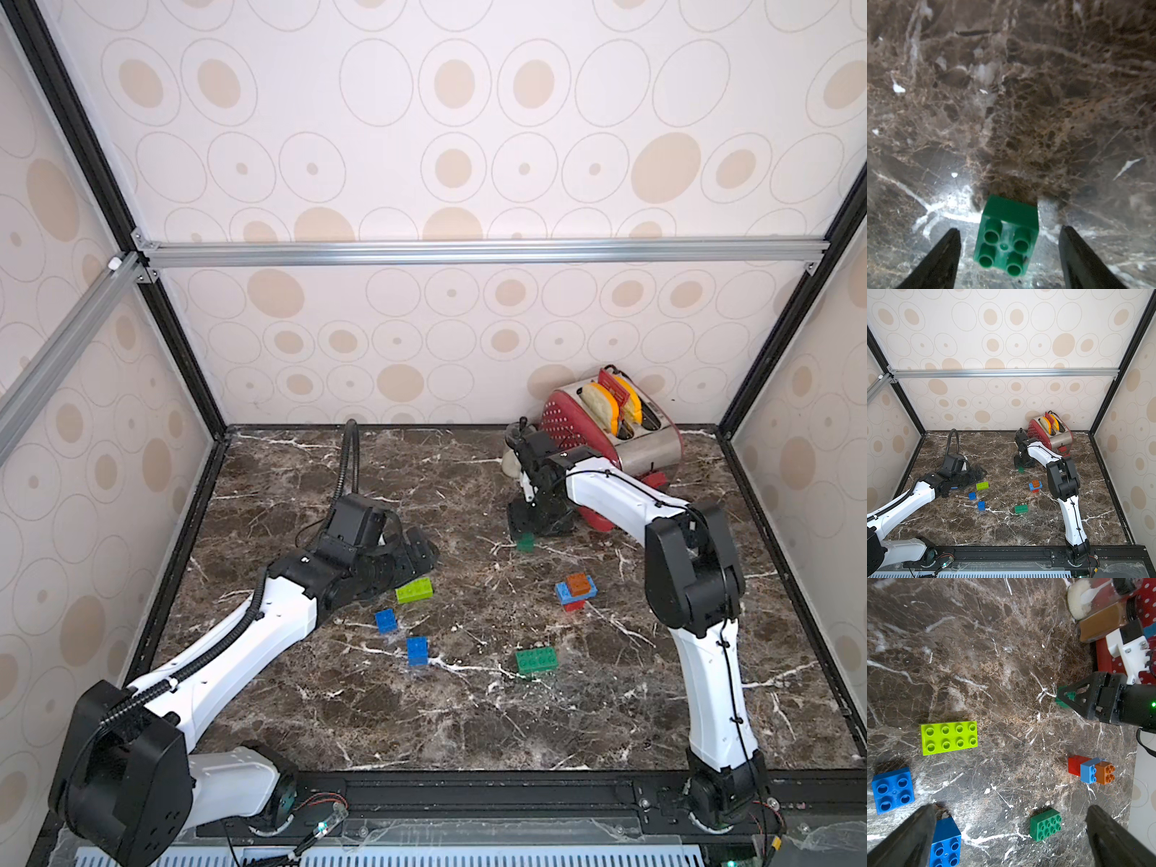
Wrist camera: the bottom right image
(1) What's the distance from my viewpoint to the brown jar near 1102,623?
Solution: 318 millimetres
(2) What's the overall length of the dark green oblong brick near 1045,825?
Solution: 67 millimetres
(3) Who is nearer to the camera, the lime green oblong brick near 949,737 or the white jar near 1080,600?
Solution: The lime green oblong brick
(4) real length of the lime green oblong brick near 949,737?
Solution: 63 millimetres
